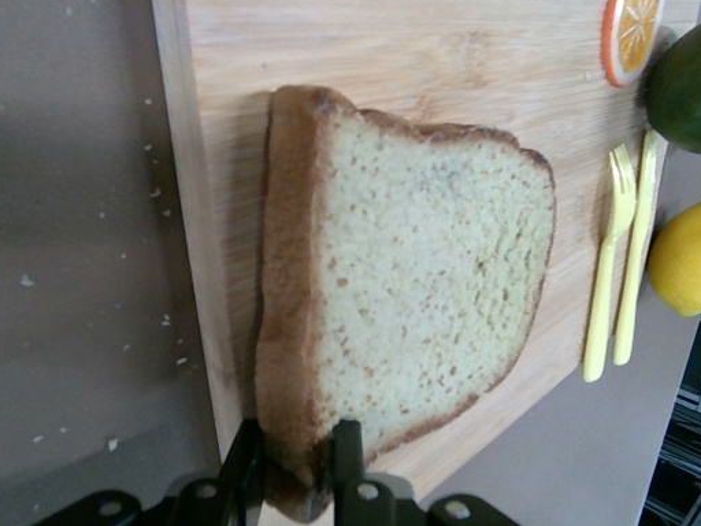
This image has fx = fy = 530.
which one closer to camera, the surface at (609, 82) or the surface at (578, 382)?
the surface at (609, 82)
Would you say the surface at (629, 132) is behind the surface at (60, 355), depth-wise, from the camera's view? (yes/no)
yes
Say whether the surface at (630, 459) is located less than 800 mm from the camera that shot this. (yes/no)
yes
Between the surface at (609, 82) and the surface at (405, 125), how far is it, in mm?
roughly 174 mm
